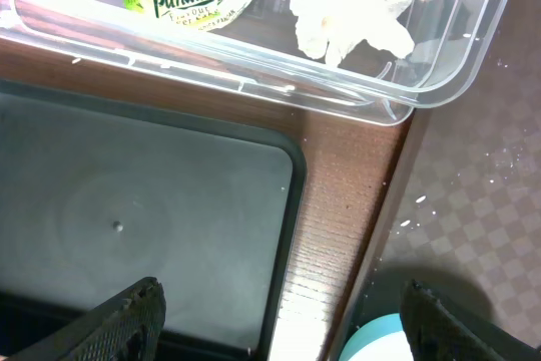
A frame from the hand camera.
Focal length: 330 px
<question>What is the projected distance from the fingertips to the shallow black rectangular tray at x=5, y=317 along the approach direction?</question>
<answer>The shallow black rectangular tray at x=5, y=317 is 4.4 inches ahead.</answer>
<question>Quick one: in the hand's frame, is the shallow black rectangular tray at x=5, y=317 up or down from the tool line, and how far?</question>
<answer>The up/down move of the end effector in its own frame that lines it up with the shallow black rectangular tray at x=5, y=317 is 5.4 inches down.</answer>
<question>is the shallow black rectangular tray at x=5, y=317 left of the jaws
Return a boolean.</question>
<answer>True</answer>
